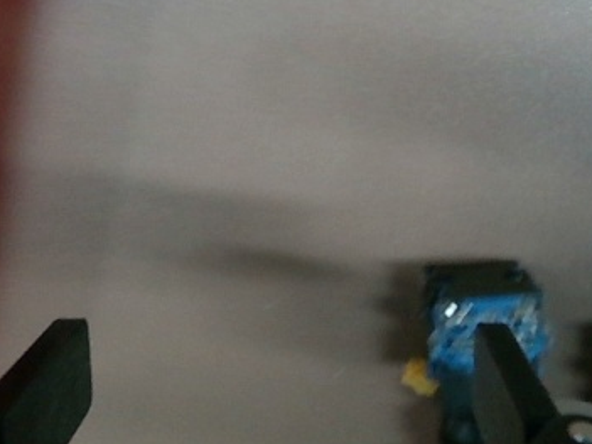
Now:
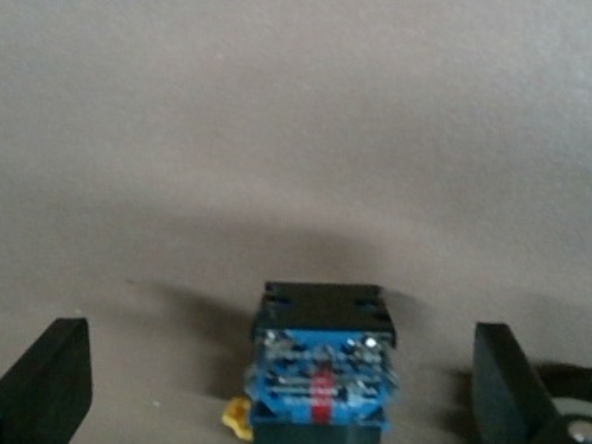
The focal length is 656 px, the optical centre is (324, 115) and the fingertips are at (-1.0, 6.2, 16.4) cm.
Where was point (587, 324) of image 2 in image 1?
out of view
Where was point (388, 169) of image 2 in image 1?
[512, 163]
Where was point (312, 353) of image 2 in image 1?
[481, 318]
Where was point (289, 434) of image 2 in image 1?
[465, 386]
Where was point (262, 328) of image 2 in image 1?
[438, 302]
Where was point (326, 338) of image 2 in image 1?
[491, 304]
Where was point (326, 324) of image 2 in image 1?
[488, 293]
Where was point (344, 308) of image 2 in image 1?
[496, 280]
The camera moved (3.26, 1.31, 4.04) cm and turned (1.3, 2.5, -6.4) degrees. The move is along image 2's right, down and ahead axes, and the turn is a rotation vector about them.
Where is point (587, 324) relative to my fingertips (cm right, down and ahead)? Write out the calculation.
In image 1: out of view, so can't triangulate
Depth ≈ 18.7 cm
Right of the camera = (x - centre x) * depth / focal length = (587 - 324) * 18.7 / 656 = 7.5 cm
Down from the camera = (y - centre y) * depth / focal length = (324 - 115) * 18.7 / 656 = 6.0 cm
Offset = (right, down, depth) - fingertips = (7.5, 6.0, 18.7) - (-1.0, 6.2, 16.4) = (8.5, -0.2, 2.3) cm
Would the fingertips close on that exact spot? no
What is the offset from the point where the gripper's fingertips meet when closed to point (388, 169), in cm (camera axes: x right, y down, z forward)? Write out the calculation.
In image 1: (512, 163)
Lens distortion: small
Corrected for the turn = (512, 163) rotated by (-1.3, -2.5, 6.4) degrees = (475, 196)
Shift in x = 475 - 388 = 87 px
Pixels from centre = 475 - 324 = 151 px
Depth = (focal length * move right - pixels from centre * move ahead) / shift = (656 * 3.26 - 151 * 4.04) / 87 = (2138.56 - 610.04) / 87 = 1528.52 / 87 = 17.6 cm
Right of the camera = (x - centre x) * depth / focal length = (388 - 324) * 17.6 / 656 = 1.7 cm
Down from the camera = (y - centre y) * depth / focal length = (169 - 115) * 17.6 / 656 = 1.4 cm
Offset = (right, down, depth) - fingertips = (1.7, 1.4, 17.6) - (-1.0, 6.2, 16.4) = (2.7, -4.8, 1.2) cm
Would the fingertips close on that exact spot? no
